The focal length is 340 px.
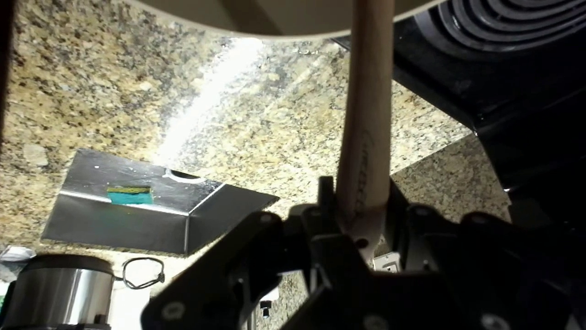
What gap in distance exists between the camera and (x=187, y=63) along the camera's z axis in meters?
0.393

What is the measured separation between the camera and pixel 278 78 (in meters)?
0.425

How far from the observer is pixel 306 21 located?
0.166 m

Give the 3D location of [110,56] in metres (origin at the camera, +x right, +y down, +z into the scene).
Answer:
(-0.207, -0.122, 0.375)

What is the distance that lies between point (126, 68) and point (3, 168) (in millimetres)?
346

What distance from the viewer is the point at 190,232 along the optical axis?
44.02 inches

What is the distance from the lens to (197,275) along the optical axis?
92 millimetres

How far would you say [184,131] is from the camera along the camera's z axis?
50.5cm

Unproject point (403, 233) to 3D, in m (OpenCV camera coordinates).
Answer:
(0.044, 0.027, 0.137)

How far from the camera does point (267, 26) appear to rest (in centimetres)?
16.3

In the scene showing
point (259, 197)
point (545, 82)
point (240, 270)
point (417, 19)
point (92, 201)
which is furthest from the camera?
point (92, 201)

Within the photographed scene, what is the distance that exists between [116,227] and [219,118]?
0.725 metres

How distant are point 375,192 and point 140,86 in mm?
374

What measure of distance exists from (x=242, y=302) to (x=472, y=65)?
0.355m

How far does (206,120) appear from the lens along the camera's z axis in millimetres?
487

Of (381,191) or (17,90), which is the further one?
(17,90)

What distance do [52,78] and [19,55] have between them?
37mm

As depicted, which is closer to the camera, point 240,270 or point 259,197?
point 240,270

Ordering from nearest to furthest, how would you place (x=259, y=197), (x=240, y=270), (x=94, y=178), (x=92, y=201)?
(x=240, y=270), (x=259, y=197), (x=94, y=178), (x=92, y=201)

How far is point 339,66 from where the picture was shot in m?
0.416

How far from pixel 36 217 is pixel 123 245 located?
0.994 feet

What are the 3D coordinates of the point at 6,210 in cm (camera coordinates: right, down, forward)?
(-58.7, 9.0, 68.2)

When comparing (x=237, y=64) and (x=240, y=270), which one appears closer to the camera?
(x=240, y=270)
